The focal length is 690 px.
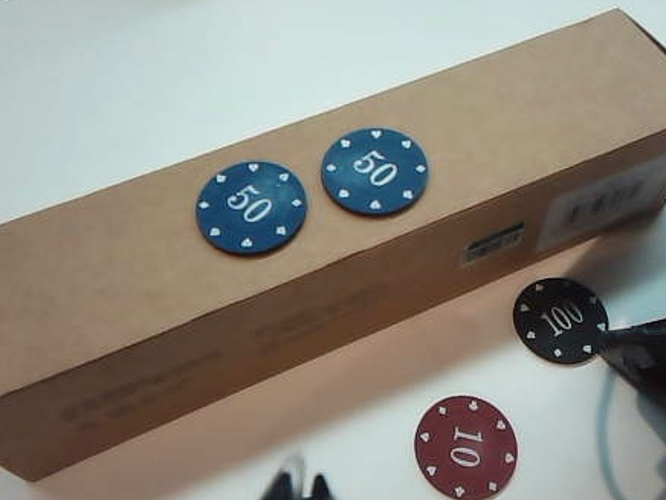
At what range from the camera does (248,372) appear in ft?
0.889

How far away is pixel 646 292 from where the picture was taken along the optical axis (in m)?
0.293

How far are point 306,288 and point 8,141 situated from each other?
0.201 metres

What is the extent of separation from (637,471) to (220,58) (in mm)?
280

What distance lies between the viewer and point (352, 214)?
0.241 metres

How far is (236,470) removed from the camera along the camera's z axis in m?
0.266

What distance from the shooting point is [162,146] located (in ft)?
1.136

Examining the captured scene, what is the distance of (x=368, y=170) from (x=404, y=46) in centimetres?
15.3

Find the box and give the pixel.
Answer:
(324, 240)

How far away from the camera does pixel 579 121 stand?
0.256 m

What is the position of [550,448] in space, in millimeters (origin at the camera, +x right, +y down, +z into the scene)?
(83, 75, 263)

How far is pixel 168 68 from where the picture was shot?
14.67 inches

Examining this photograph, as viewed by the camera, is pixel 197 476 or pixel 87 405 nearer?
pixel 87 405

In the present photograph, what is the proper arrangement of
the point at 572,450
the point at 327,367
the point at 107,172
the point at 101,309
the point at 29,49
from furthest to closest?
the point at 29,49 > the point at 107,172 > the point at 327,367 > the point at 572,450 > the point at 101,309

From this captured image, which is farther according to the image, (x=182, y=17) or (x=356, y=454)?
(x=182, y=17)

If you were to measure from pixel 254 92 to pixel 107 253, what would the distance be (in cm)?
15.2

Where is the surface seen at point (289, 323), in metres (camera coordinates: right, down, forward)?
(-0.016, 0.027, 0.254)

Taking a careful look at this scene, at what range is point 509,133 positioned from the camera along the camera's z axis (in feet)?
0.839
